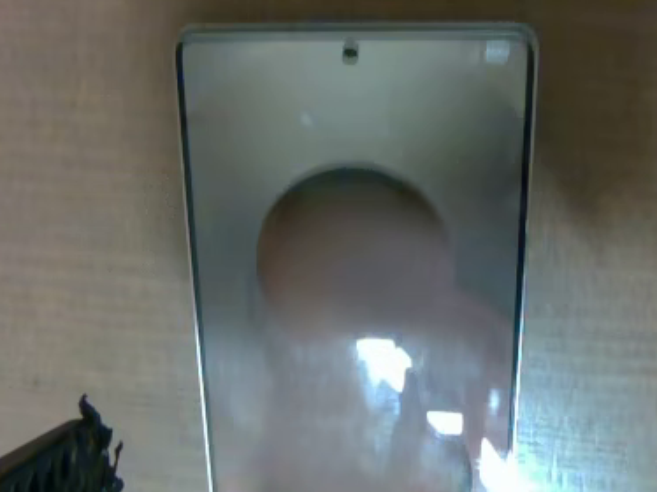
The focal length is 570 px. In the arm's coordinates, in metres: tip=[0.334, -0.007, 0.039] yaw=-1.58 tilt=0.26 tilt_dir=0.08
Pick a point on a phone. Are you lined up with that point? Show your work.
Phone: pixel (357, 122)
Going straight down, the gripper lands at: (407, 360)
Error right in the image: about -0.011 m
Error up in the image: about 0.056 m
Image right, in the arm's axes = (cos(yaw), sin(yaw)) = (cos(-1.58), sin(-1.58)) = (-0.009, -1.000)
Image up, in the arm's axes = (-sin(yaw), cos(yaw)) = (1.000, -0.009)
Move = error right * image right + error up * image up = -0.011 * (-0.009, -1.000) + 0.056 * (1.000, -0.009) = (0.056, 0.010) m
New position = tip + move = (0.334, -0.007) + (0.056, 0.010) = (0.390, 0.003) m
Distance to move = sqrt(0.056^2 + 0.010^2) = 0.057 m
Lined up (within 0.02 m)? 0.057 >= 0.02, so no
